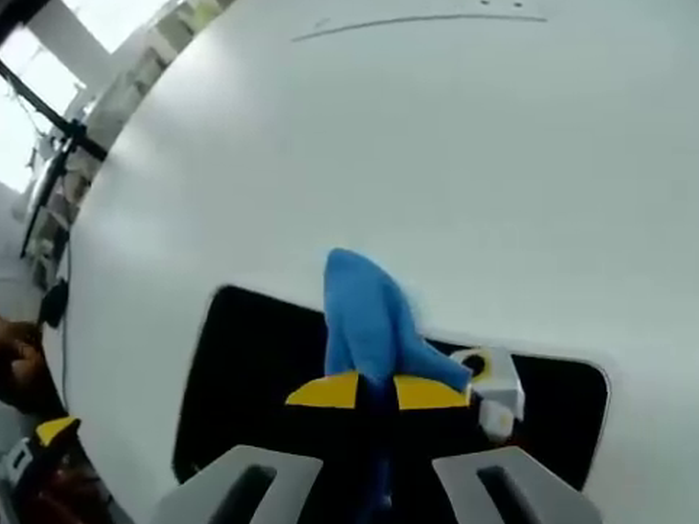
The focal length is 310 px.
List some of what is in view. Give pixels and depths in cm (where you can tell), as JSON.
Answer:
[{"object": "mirror", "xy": [238, 373]}, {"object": "cloth", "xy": [370, 309], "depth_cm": 12.1}]

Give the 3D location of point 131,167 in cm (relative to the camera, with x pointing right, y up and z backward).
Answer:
(-33.6, 13.5, -36.4)

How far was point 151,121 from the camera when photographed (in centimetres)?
40.6

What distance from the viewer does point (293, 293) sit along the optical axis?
17.6 centimetres

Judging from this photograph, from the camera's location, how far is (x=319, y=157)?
0.207m

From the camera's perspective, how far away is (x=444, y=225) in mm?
155

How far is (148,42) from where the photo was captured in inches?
109.84

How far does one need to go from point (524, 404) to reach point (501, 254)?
0.240 ft

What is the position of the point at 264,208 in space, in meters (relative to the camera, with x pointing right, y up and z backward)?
(-0.061, 0.037, -0.210)

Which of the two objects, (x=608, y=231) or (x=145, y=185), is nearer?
(x=608, y=231)

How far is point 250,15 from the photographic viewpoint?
44.9 centimetres

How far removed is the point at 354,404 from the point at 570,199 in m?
0.146

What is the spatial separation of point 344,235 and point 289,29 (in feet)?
1.147

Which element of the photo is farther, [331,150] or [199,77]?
[199,77]

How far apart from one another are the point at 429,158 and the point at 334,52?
183mm

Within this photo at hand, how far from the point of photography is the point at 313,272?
0.176 metres

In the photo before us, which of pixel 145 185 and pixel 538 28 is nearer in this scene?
pixel 538 28

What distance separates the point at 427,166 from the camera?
0.171 meters
